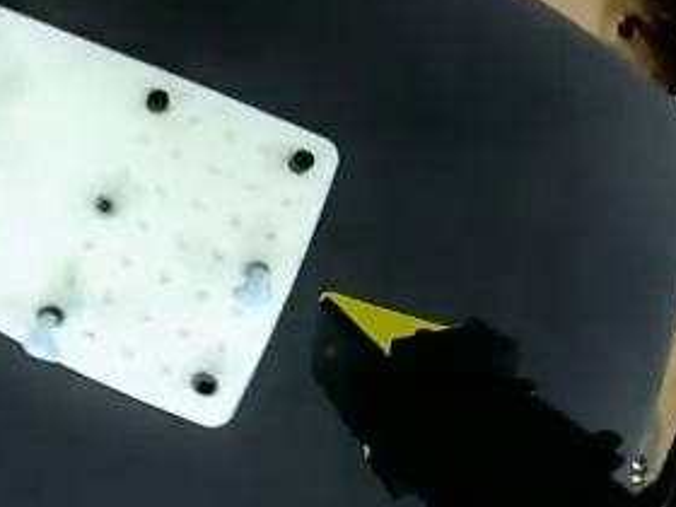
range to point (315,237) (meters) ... 0.271
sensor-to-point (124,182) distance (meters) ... 0.234
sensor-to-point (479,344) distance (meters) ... 0.089
